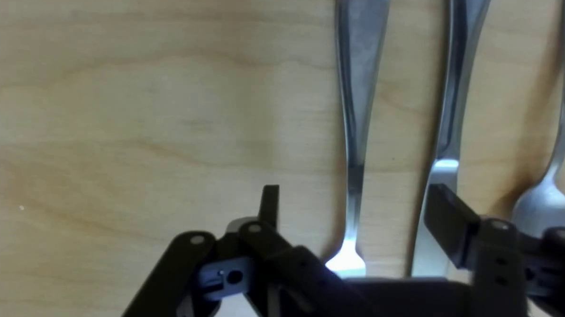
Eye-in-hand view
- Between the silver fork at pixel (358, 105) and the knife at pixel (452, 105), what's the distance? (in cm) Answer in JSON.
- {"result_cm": 4.9}
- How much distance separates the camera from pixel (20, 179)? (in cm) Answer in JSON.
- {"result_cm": 16.8}
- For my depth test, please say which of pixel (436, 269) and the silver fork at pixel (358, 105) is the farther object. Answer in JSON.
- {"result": "pixel (436, 269)"}
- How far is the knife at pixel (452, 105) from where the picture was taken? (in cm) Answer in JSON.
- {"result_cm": 17.3}
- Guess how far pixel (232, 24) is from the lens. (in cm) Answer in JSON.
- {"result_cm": 15.6}
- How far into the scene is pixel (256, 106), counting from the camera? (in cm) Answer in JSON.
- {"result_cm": 16.8}
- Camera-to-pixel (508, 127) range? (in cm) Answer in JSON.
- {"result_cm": 18.4}
